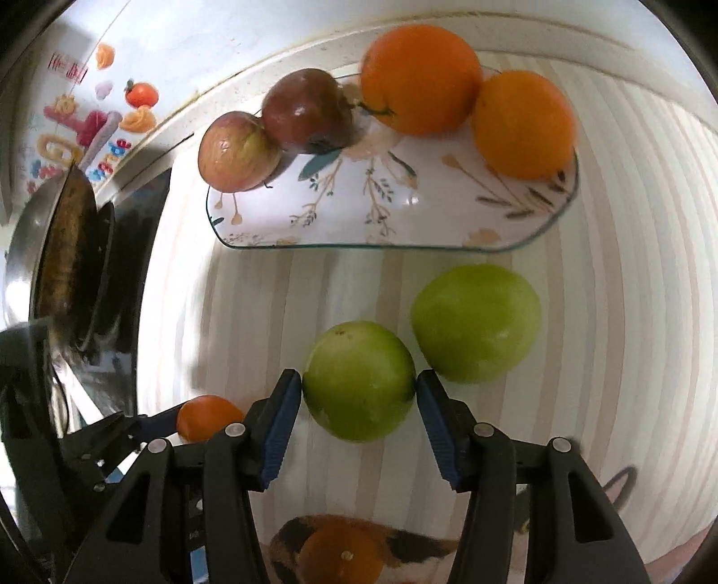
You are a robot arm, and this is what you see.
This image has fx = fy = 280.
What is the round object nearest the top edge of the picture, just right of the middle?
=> An orange
Who's closer to the camera, the spot at pixel [496, 89] or the plate @ [380, 216]?
=> spot at pixel [496, 89]
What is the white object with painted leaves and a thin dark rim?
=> A plate
How much farther into the scene does the spot at pixel [306, 246] lie than the green apple @ [359, 380] in m? Digits only.
=> 0.054
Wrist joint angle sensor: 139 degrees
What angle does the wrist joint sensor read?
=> The wrist joint sensor reads 139 degrees.
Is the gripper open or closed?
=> Closed around a green fruit
